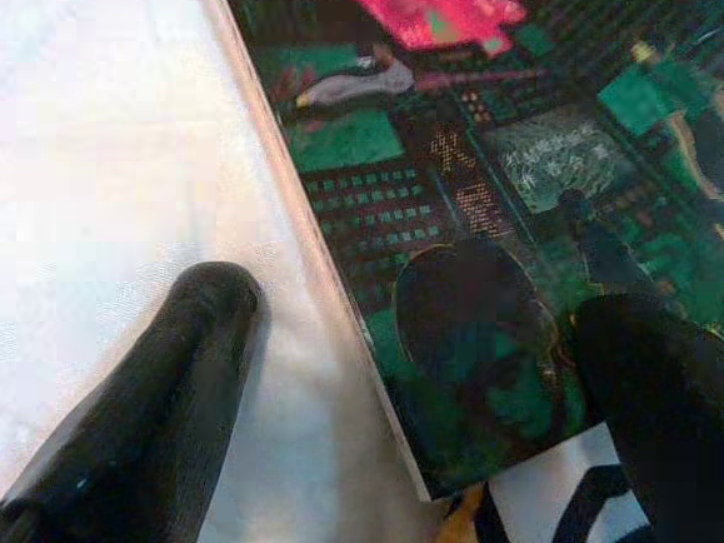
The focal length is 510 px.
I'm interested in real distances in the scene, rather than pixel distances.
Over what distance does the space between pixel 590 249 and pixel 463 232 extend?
0.03 metres

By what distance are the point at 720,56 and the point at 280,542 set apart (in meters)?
0.15

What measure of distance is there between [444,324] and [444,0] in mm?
85

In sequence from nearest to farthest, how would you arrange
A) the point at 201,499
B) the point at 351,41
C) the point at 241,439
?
the point at 201,499
the point at 241,439
the point at 351,41

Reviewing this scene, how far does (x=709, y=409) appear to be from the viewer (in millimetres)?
63

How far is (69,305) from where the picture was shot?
0.10m

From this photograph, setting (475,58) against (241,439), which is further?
(475,58)

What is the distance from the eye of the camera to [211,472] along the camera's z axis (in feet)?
0.26

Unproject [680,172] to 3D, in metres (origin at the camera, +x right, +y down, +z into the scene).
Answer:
(0.077, -0.024, 0.118)

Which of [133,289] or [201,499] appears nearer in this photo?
[201,499]

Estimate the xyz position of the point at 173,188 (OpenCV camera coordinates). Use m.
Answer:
(-0.041, -0.018, 0.112)

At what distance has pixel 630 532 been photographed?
0.09m

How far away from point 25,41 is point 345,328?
103 millimetres

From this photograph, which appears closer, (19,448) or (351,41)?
(19,448)

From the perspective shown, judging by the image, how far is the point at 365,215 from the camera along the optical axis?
10.5cm

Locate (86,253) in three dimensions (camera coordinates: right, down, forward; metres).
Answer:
(-0.056, -0.004, 0.105)

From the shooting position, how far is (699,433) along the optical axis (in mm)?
65

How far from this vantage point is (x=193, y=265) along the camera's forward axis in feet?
0.33

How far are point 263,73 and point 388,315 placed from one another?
63 mm

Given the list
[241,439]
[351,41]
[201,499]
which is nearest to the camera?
[201,499]

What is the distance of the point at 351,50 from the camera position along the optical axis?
118mm

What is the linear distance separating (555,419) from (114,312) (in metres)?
0.09

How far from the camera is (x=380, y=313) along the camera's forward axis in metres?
0.10
